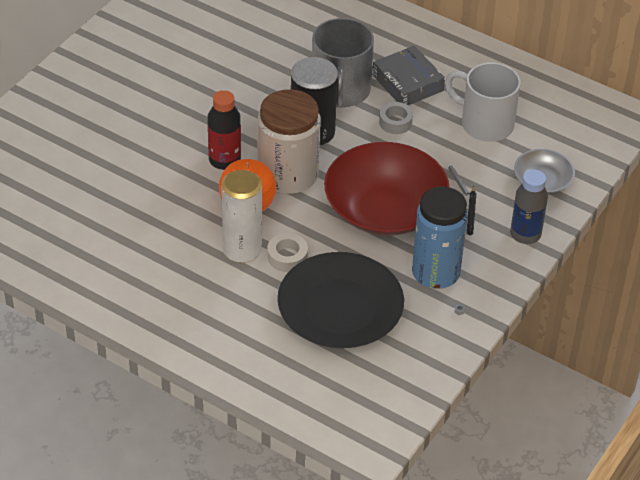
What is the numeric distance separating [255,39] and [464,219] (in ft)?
1.894

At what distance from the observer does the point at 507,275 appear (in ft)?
8.048

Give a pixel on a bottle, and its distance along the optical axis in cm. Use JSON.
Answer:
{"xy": [529, 208], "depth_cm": 244.1}

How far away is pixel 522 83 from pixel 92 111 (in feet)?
2.115

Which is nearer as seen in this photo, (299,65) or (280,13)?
(299,65)

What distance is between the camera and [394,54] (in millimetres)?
2710

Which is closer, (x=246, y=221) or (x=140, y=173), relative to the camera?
(x=246, y=221)

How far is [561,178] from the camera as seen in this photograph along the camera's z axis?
8.447 feet

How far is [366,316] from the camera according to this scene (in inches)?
94.19

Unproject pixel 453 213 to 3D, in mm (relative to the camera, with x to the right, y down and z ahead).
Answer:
(173, -34, 2336)

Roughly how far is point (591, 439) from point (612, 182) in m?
0.849

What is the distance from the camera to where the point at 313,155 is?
98.74 inches

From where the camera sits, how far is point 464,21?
298.6cm

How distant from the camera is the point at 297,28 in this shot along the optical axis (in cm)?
278.8

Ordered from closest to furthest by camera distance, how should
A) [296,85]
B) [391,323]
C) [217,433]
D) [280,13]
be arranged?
[391,323]
[296,85]
[280,13]
[217,433]

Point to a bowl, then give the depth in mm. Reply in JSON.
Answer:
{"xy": [548, 164], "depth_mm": 2593}

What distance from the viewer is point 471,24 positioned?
298.2 centimetres

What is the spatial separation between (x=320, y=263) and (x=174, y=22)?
55.6 centimetres

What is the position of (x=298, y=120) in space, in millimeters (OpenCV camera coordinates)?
(-29, -163, 2461)
